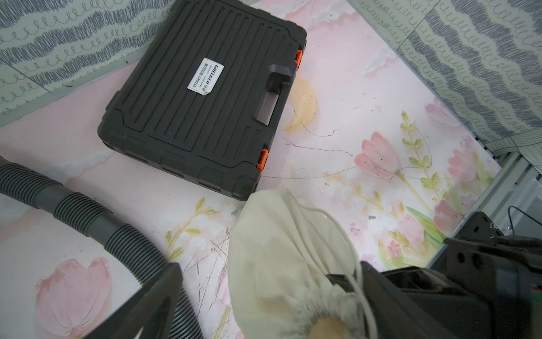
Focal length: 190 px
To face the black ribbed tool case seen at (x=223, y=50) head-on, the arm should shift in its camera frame up.
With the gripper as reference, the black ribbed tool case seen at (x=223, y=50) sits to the left.
